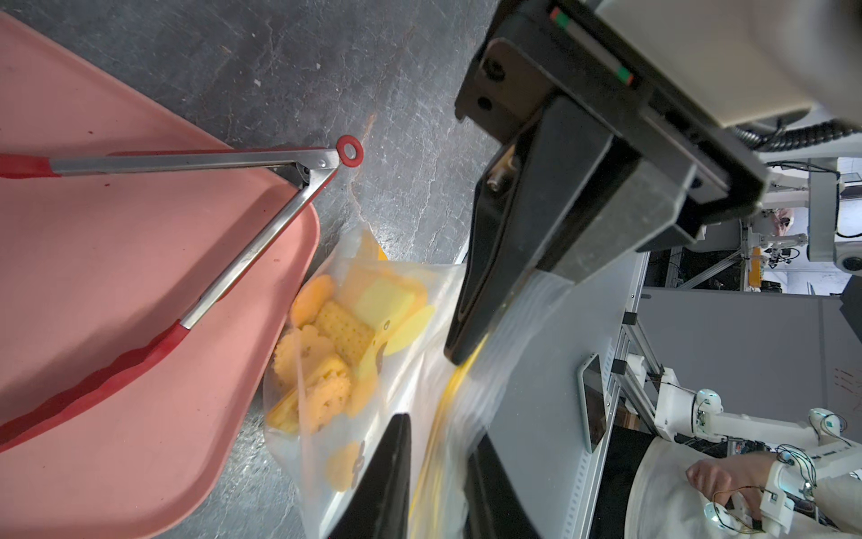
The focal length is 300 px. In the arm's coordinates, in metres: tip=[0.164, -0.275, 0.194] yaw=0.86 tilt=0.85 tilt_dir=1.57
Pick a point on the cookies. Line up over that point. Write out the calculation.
Cookies: at (317, 355)
Where the gripper would land: (434, 431)
Gap right in the picture ≈ 0.010 m, ignoring height (the point only appears left of the landing spot because of the viewpoint)
Gap up in the picture ≈ -0.003 m
Picture right, in the arm's axes = (cos(yaw), sin(yaw)) = (cos(0.86), sin(0.86)) = (0.652, 0.758)
Picture up, in the arm's axes = (-sin(yaw), cos(yaw)) = (-0.758, 0.652)
Move = gap right · picture right + gap up · picture up = 0.010 · (0.652, 0.758) + (-0.003) · (-0.758, 0.652) = (0.009, 0.006) m
Goal = tip + move = (0.164, -0.275) + (0.009, 0.006) = (0.173, -0.269) m
Length of the move = √(0.009² + 0.006²) = 0.011 m
Lined up before moving (within 0.02 m)? 0.011 < 0.02, so yes
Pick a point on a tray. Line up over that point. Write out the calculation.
Tray: at (116, 280)
Where the gripper would land: (434, 431)
Gap right in the picture ≈ -0.089 m
Gap up in the picture ≈ 0.045 m
Picture right, in the arm's axes = (cos(yaw), sin(yaw)) = (cos(0.86), sin(0.86)) = (0.652, 0.758)
Picture up, in the arm's axes = (-sin(yaw), cos(yaw)) = (-0.758, 0.652)
Move = gap right · picture right + gap up · picture up = -0.089 · (0.652, 0.758) + 0.045 · (-0.758, 0.652) = (-0.092, -0.038) m
Goal = tip + move = (0.164, -0.275) + (-0.092, -0.038) = (0.072, -0.313) m
Length of the move = √((-0.092)² + (-0.038)²) = 0.100 m
Lined up before moving (within 0.02 m)? 0.100 ≥ 0.02, so no
